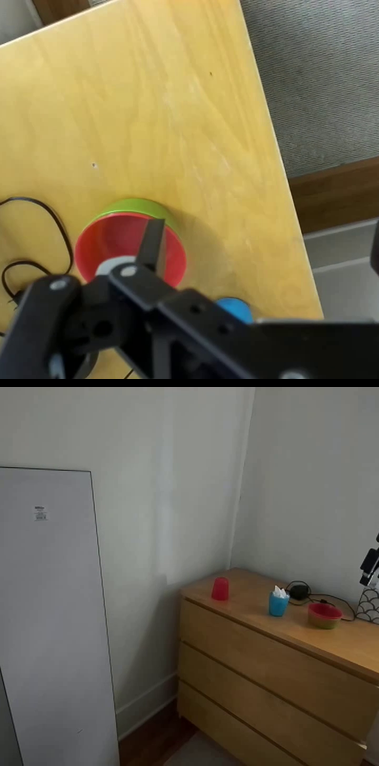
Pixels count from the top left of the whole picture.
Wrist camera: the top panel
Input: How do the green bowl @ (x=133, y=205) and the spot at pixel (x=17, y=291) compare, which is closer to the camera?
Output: the green bowl @ (x=133, y=205)
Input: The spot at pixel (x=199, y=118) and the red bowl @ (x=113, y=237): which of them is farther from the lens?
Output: the red bowl @ (x=113, y=237)
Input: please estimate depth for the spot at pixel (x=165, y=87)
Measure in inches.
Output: 14.9 in
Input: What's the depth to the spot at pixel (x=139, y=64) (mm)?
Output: 370 mm
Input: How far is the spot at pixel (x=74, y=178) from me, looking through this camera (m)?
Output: 0.429 m
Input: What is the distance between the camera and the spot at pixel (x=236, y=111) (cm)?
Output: 38.7 cm
